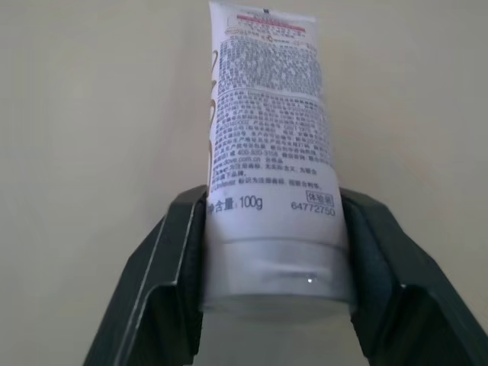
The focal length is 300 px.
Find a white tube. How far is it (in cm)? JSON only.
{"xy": [277, 236], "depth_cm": 6.7}
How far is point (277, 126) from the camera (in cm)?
8.6
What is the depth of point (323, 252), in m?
0.069
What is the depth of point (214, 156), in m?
0.086
